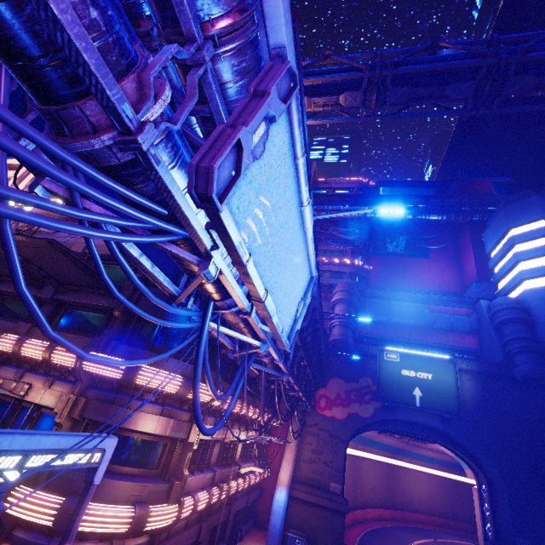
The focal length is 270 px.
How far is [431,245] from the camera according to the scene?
48281 millimetres

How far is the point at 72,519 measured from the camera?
6.13 m

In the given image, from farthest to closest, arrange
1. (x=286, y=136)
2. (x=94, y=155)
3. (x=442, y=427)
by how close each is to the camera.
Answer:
1. (x=442, y=427)
2. (x=286, y=136)
3. (x=94, y=155)

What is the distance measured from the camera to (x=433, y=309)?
3397 centimetres

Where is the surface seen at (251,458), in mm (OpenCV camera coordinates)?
(-1891, 16868, 24703)

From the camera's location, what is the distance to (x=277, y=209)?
571 cm

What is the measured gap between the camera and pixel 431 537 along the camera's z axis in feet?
131

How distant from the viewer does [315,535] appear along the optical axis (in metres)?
23.4

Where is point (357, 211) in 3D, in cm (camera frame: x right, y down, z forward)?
(304, -218, 977)

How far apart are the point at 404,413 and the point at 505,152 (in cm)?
6481

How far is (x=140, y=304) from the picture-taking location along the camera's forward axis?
13359mm

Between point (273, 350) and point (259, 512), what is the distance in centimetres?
2670

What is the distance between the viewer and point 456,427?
25.8 metres

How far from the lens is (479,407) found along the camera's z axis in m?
26.3

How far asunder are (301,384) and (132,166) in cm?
1922

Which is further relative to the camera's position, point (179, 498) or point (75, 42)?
point (179, 498)

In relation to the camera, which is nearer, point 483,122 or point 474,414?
point 474,414

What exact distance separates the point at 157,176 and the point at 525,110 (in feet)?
58.0

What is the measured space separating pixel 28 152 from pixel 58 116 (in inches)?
42.8

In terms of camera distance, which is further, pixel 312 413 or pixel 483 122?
pixel 483 122

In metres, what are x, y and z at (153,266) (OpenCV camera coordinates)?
(-2.76, -0.15, 6.33)

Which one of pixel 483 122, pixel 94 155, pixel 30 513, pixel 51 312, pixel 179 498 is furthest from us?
pixel 483 122

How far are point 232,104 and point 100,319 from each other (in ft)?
44.2
